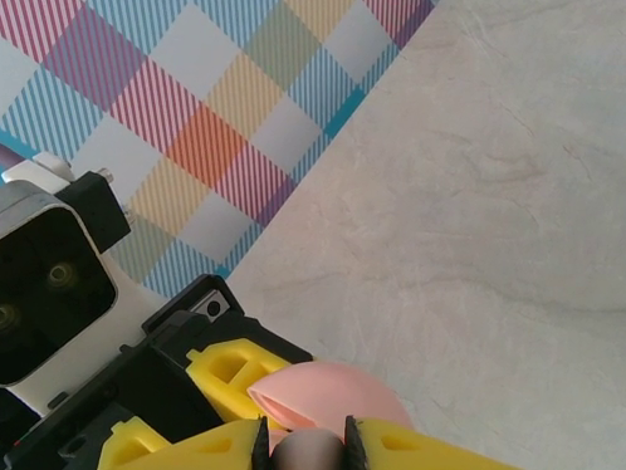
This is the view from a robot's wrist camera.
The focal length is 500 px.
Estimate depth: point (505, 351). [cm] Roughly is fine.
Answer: Close to 39 centimeters.
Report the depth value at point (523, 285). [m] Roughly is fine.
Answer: It's roughly 0.41 meters from the lens.
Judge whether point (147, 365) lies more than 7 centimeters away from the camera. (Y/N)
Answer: Y.
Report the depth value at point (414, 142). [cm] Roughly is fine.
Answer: The depth is 59 centimeters.
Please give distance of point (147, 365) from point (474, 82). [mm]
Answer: 529 millimeters or so.
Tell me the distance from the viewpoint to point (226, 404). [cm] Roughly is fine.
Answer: It's 14 centimeters away.
